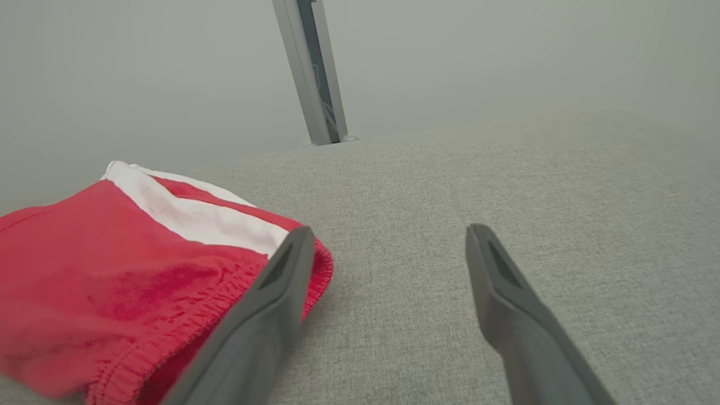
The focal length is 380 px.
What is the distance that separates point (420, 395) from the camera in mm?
160

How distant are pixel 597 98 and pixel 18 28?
0.96 meters

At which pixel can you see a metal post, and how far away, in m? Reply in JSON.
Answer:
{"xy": [297, 14], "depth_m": 0.596}

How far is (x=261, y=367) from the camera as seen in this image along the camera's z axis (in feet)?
0.25

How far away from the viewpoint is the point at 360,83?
65.8 centimetres

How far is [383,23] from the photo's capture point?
60.3 centimetres

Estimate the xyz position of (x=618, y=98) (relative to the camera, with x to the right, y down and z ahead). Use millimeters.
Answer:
(477, -193, 666)

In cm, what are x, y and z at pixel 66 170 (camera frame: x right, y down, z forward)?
(-54.0, -5.8, 71.9)

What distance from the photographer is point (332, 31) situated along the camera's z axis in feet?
2.01

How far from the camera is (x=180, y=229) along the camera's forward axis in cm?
25.4

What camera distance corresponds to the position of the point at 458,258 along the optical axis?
8.73 inches

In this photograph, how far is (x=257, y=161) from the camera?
389 mm

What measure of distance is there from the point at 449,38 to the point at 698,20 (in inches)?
16.85

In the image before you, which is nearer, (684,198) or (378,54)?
(684,198)

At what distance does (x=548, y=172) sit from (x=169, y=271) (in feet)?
0.87

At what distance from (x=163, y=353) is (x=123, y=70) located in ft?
2.05

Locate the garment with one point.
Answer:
(87, 281)

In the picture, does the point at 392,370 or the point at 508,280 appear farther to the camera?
the point at 392,370

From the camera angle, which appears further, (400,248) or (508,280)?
(400,248)
